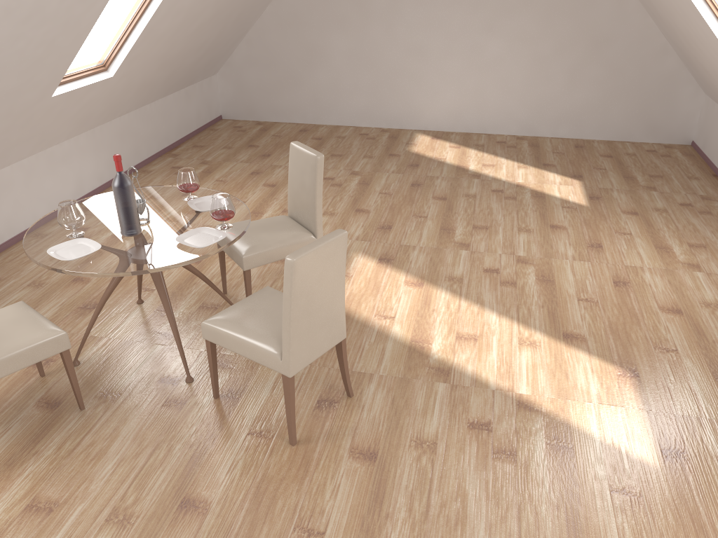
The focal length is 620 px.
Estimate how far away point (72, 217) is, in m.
3.213
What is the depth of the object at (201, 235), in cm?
324.9
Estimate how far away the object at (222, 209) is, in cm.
336.6
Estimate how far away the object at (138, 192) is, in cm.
339.1
